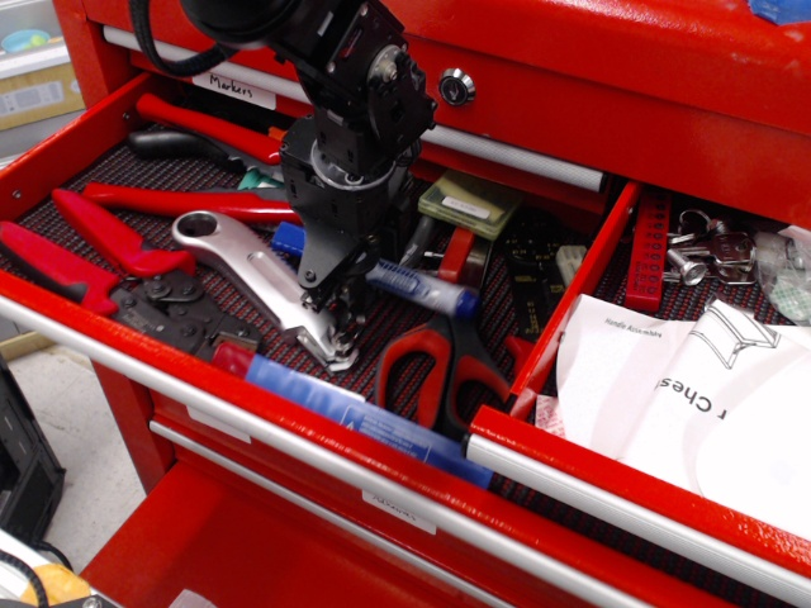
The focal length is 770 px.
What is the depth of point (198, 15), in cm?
22.6
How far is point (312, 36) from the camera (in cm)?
25.6
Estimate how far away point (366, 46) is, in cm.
27.5
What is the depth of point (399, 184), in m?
0.40
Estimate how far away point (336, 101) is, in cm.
32.2
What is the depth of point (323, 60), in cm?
26.8
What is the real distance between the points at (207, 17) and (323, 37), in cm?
4.8
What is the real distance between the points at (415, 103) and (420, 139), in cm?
2.7
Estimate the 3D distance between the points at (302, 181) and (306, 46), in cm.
11.2
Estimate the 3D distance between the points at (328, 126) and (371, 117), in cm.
3.2
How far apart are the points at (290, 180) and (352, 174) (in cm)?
4.1
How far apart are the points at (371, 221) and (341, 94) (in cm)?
10.1
